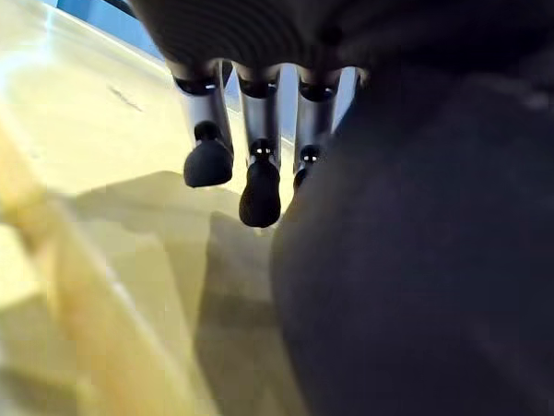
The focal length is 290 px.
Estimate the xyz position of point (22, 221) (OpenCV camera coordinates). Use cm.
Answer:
(-6.0, 0.3, 7.1)

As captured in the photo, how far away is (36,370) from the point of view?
0.152 feet

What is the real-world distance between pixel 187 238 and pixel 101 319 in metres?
0.05

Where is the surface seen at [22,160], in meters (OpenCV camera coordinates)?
(-0.068, -0.012, 0.082)

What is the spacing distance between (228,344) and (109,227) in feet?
0.14

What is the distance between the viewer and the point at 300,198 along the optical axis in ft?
0.22

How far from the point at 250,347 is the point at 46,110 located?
0.17 metres

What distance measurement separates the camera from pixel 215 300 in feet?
0.23

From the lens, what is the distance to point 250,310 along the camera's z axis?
74mm

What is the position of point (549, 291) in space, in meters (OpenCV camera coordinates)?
(0.042, 0.013, 0.042)

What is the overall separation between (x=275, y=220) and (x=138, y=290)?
0.197 ft

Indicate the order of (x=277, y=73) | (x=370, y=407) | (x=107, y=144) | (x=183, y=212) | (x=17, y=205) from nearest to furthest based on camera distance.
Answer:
(x=370, y=407) → (x=17, y=205) → (x=277, y=73) → (x=183, y=212) → (x=107, y=144)

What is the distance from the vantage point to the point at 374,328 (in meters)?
0.04

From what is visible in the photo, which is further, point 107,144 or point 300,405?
point 107,144

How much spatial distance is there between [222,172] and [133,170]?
0.181 ft

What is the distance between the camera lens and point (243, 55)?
70mm

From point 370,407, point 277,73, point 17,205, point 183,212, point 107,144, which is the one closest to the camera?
point 370,407

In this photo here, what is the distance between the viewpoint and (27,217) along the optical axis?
7.2 cm

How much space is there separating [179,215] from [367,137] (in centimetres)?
9.3

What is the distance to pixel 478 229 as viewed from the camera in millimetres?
48

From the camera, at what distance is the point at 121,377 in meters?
0.05

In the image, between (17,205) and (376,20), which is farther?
(17,205)

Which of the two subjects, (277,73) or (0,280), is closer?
(0,280)
